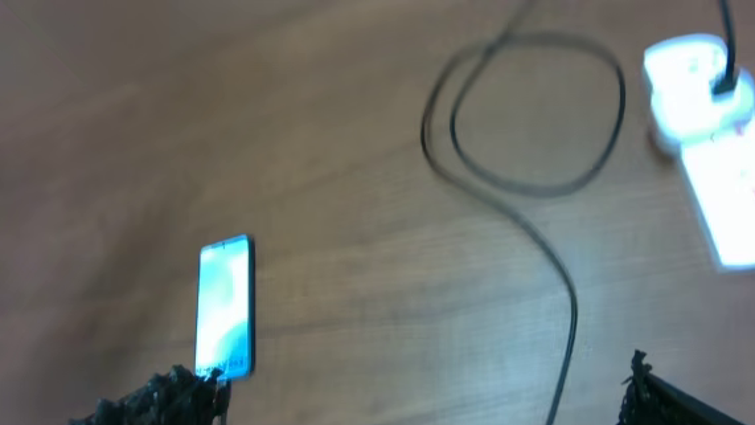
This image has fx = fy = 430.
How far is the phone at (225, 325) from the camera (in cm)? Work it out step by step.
True size ≈ 16.0 cm
Edges: (225, 240), (225, 379)
Size in the image = 379 - 240 = 139 px
Distance = focal length · true size / size in the image = 430 · 16.0 / 139 = 49.5 cm
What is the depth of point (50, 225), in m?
0.651
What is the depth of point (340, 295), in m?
0.447
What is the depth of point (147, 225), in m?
0.579
